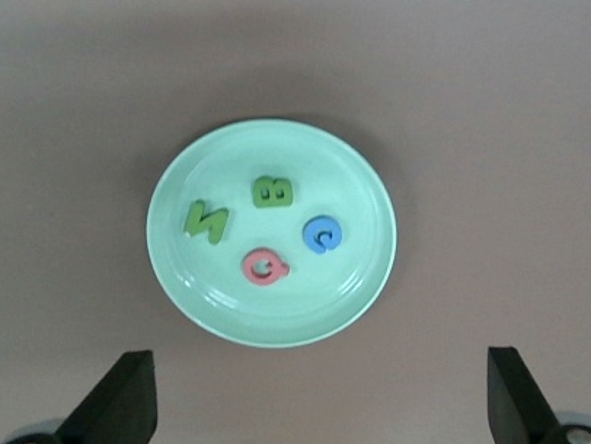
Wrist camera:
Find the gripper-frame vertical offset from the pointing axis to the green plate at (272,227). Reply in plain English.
In the gripper frame, the vertical correction needed to align with the green plate at (272,227) is 3.7 cm down.
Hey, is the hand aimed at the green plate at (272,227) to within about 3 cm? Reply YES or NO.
NO
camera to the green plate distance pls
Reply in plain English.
The camera sees the green plate at a depth of 47.0 cm.
